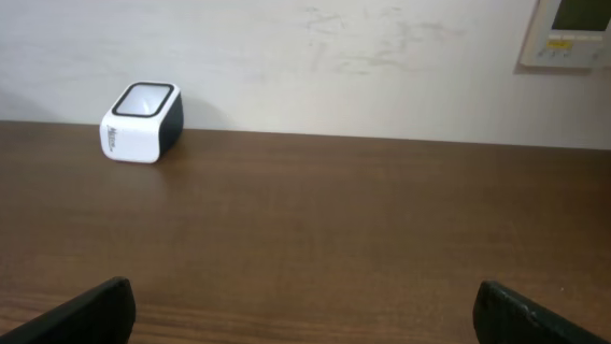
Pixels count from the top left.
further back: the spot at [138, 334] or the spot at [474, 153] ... spot at [474, 153]
